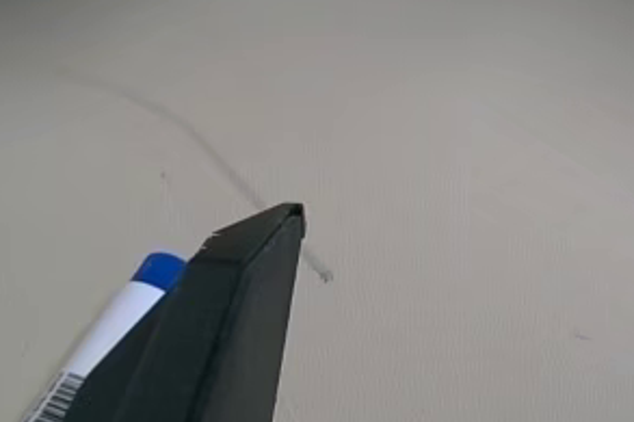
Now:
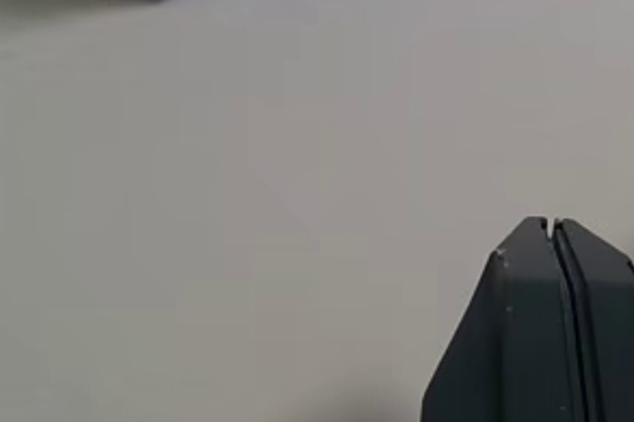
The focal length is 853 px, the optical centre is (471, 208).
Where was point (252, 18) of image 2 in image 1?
out of view
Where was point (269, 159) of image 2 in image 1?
out of view
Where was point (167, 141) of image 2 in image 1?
out of view
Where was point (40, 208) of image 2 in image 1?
out of view
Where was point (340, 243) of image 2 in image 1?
out of view
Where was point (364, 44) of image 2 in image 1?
out of view
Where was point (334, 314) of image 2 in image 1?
out of view
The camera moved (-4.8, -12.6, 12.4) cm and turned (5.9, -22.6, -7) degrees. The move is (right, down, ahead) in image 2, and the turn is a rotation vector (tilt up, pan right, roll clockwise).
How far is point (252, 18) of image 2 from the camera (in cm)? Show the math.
Match in image 1: out of view, so can't triangulate
Estimated depth ~ 22.0 cm
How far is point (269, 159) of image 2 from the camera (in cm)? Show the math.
Match in image 1: out of view, so can't triangulate
Estimated depth ~ 18.9 cm
